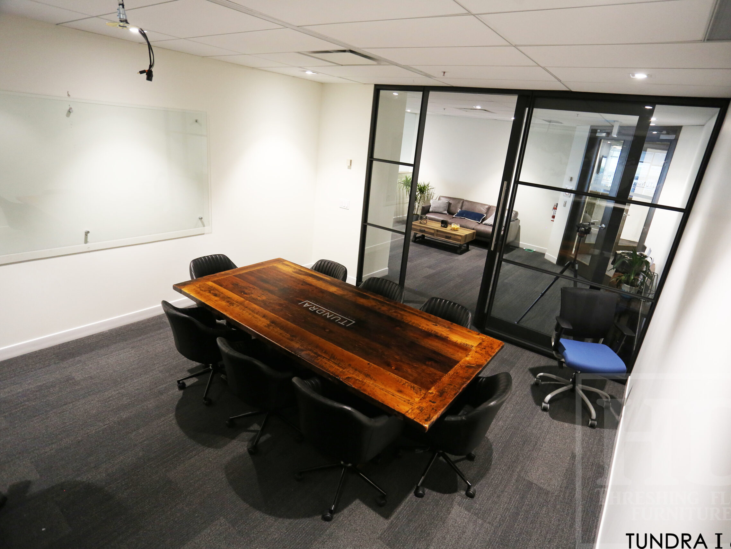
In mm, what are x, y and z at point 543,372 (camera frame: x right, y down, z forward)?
(1807, 993, 3913)

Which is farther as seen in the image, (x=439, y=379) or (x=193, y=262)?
(x=193, y=262)

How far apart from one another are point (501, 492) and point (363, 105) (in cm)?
472

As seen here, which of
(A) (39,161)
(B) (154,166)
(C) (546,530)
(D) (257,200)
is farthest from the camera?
(D) (257,200)

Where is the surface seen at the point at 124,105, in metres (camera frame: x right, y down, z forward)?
(-2.26, -1.59, 3.79)

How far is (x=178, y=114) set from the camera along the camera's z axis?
4.23 meters

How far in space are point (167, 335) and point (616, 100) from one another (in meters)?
4.97

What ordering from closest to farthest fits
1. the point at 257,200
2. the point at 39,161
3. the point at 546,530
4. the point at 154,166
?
the point at 546,530 < the point at 39,161 < the point at 154,166 < the point at 257,200

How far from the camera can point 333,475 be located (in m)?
2.69

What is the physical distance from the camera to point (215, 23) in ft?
8.47

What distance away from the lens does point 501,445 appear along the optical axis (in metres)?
3.09

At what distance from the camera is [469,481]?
2.71 meters

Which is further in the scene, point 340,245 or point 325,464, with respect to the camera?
point 340,245

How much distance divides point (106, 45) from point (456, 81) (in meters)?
3.21

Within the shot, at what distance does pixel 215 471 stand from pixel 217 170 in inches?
134

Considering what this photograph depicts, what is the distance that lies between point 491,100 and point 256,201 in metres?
3.31

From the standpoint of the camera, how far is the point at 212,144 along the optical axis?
4.64 metres

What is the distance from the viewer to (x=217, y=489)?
252 centimetres

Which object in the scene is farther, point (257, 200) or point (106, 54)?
point (257, 200)

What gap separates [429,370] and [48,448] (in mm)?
2615

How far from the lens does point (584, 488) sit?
2.75 m

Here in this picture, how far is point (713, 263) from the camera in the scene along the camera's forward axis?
1.83 meters

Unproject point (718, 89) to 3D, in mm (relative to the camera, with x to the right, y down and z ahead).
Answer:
(2512, -1316, 2702)
